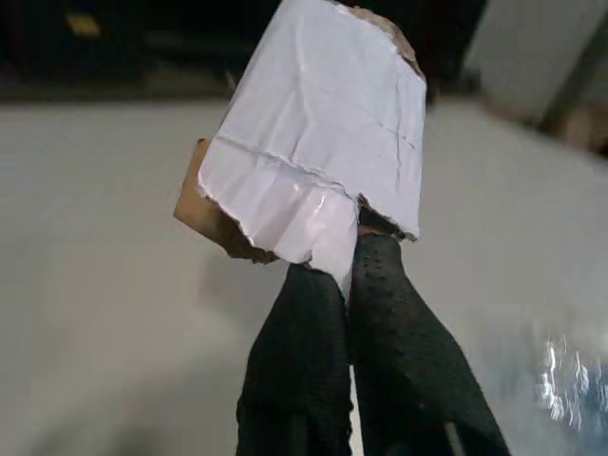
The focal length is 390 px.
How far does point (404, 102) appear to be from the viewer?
124 mm

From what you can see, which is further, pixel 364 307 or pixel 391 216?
pixel 391 216

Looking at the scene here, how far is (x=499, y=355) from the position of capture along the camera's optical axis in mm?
249

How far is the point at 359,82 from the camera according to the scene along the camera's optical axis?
117mm

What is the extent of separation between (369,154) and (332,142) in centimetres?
1.2

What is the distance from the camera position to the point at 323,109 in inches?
4.23

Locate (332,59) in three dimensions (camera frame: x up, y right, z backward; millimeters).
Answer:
(51, 8, -116)

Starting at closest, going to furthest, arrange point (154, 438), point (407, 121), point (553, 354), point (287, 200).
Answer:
1. point (287, 200)
2. point (407, 121)
3. point (154, 438)
4. point (553, 354)

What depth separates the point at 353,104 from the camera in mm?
113

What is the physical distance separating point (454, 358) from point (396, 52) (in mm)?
106

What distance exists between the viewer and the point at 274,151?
9.6 centimetres

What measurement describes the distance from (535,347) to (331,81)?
0.243 meters

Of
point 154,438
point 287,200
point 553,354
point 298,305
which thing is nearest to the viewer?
point 298,305

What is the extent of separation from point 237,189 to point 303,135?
0.024 metres

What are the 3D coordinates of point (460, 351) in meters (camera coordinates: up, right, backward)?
(-0.021, 0.027, -0.066)

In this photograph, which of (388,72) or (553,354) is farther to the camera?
(553,354)

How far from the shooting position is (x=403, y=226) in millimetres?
103

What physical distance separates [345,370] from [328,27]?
0.335 feet

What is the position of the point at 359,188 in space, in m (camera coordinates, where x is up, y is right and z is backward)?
(0.011, 0.014, -0.099)

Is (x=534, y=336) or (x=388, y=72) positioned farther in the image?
(x=534, y=336)

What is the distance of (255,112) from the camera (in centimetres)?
10.2

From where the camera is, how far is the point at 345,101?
0.112 metres
